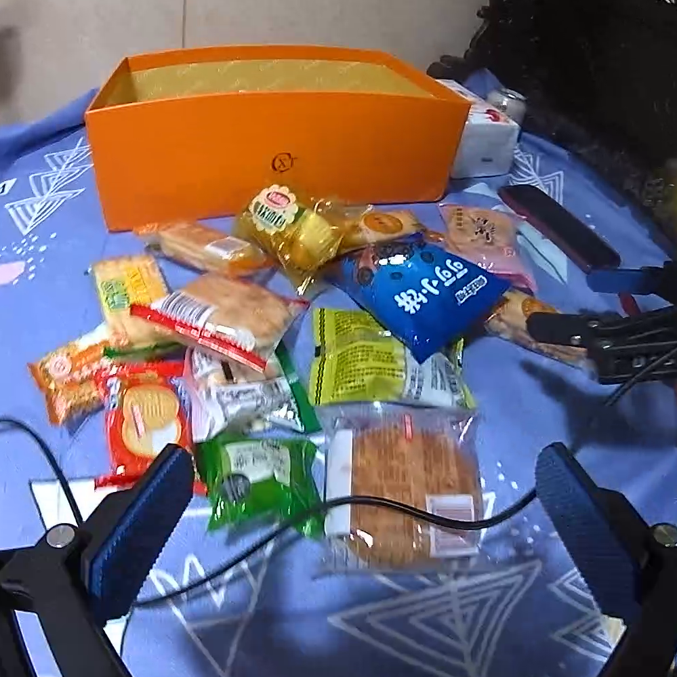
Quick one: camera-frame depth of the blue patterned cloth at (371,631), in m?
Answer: Its depth is about 0.159 metres.
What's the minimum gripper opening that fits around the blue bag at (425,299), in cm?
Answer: That'd be about 8.6 centimetres.
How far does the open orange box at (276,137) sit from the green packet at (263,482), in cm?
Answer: Just about 26.1 centimetres.
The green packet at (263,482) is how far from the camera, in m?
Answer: The depth is 0.171 metres.
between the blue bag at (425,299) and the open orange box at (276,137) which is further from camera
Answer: My answer is the open orange box.
